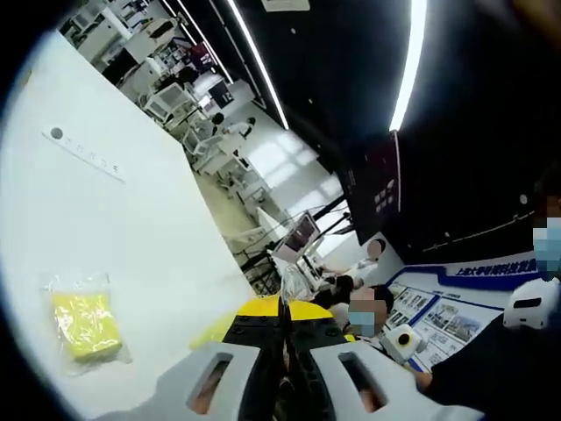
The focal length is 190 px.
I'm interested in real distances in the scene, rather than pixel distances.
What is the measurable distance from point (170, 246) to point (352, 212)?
732 millimetres

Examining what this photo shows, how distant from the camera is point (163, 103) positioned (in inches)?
69.77

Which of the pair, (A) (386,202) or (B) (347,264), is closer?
(A) (386,202)

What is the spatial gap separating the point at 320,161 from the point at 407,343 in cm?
538.0

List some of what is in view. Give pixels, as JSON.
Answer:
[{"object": "flat yellow silicone block", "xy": [85, 325]}]

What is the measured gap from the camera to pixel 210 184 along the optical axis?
3802mm

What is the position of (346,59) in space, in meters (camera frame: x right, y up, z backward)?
(0.899, 2.171, -1.887)

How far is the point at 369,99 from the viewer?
2.22m

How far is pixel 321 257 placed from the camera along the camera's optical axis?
4.45 metres

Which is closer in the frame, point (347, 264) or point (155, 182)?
point (155, 182)

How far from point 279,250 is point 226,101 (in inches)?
136.95

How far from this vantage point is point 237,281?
0.58 meters

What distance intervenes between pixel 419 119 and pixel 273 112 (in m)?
5.21

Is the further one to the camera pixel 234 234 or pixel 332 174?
pixel 332 174

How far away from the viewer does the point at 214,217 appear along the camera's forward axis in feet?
9.36

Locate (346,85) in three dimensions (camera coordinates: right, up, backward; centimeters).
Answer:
(100.8, 201.2, -237.0)

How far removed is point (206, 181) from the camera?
12.021ft

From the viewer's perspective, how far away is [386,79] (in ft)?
5.48
